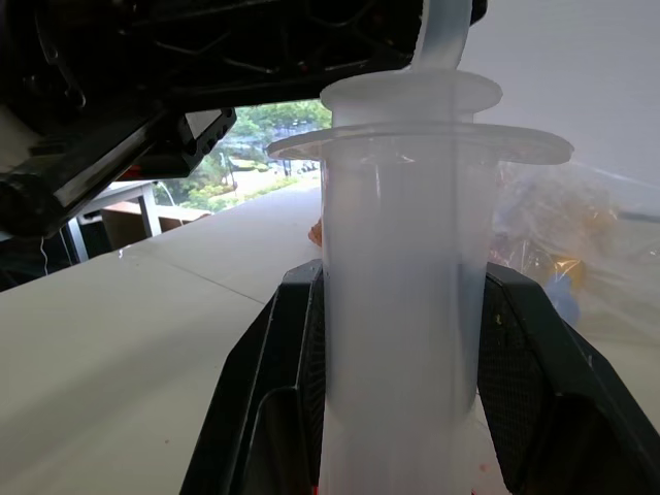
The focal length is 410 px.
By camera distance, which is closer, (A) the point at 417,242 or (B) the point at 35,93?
(A) the point at 417,242

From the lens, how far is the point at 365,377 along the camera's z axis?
0.080 m

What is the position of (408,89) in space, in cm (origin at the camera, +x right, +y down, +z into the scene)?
(1.4, -2.7, 6.9)

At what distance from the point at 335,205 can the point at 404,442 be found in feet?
0.162

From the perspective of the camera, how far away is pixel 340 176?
0.249 feet

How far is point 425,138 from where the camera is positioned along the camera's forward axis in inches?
2.70

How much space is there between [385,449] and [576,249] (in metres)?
0.319

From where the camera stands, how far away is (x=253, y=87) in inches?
3.62

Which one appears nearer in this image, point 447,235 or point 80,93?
point 447,235

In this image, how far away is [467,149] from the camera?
7.0 cm

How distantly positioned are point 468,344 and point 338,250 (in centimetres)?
3.1

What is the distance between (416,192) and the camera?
0.234 feet

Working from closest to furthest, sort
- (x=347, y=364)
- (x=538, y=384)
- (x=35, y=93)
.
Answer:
(x=538, y=384), (x=347, y=364), (x=35, y=93)

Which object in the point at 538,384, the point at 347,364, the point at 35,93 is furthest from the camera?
the point at 35,93

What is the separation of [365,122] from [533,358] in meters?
0.048

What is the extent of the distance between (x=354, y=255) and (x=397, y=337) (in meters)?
0.017

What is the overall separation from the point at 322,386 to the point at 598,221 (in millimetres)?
363

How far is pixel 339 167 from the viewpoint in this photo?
7.5cm

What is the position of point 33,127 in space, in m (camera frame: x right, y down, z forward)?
(-0.078, -0.032, 0.109)

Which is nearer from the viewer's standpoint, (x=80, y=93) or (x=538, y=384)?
(x=538, y=384)

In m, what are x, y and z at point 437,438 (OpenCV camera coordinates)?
(0.023, 0.038, 0.081)

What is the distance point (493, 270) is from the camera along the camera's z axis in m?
0.081

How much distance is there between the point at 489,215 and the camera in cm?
7.7
